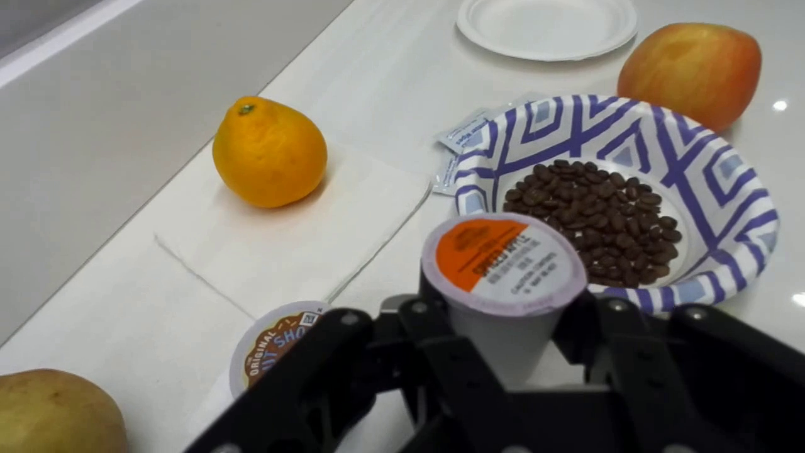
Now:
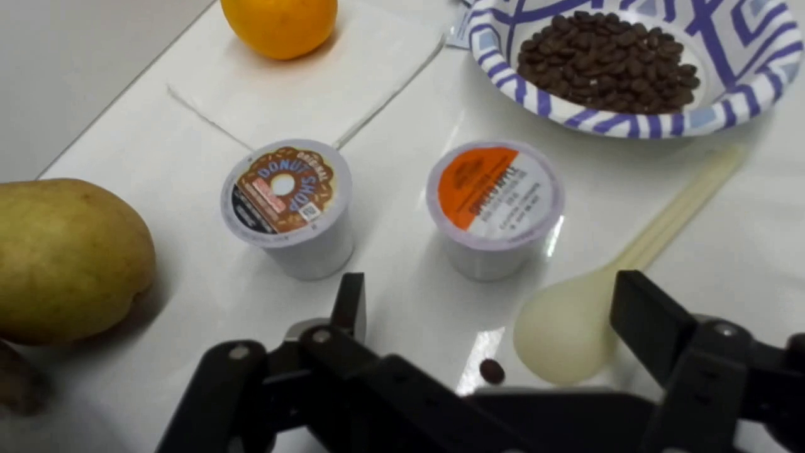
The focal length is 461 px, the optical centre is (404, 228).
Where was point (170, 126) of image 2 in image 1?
[154, 278]
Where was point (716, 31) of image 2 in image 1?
[690, 187]
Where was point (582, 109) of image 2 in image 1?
hidden
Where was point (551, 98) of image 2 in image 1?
hidden
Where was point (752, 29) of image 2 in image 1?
[725, 190]
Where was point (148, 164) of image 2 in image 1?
[127, 322]
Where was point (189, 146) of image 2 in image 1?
[172, 302]
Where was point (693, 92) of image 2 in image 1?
[676, 246]
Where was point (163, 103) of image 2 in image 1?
[149, 252]
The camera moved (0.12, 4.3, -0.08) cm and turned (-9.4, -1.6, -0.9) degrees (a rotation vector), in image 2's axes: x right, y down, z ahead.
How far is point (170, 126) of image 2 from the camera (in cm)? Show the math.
In image 1: (154, 278)
Lens distortion: small
Corrected for the turn = (154, 278) rotated by (9.4, 1.6, 0.9) degrees = (171, 198)
Disparity in y = 198 - 126 = 72 px
Pixels from centre = 198 - 228 = -30 px
Depth = (focal length * move down - pixels from centre * move ahead) / disparity = (461 * 4.3 - (-30) * (-0.08)) / 72 = (1982.3 - 2.4) / 72 = 1979.9 / 72 = 27.5 cm
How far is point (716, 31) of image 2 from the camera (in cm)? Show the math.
In image 1: (690, 187)
Lens distortion: small
Corrected for the turn = (690, 187) rotated by (9.4, 1.6, 0.9) degrees = (718, 112)
Disparity in y = 112 - 31 = 81 px
Pixels from centre = 112 - 228 = -116 px
Depth = (focal length * move down - pixels from centre * move ahead) / disparity = (461 * 4.3 - (-116) * (-0.08)) / 81 = (1982.3 - 9.28) / 81 = 1973.02 / 81 = 24.4 cm
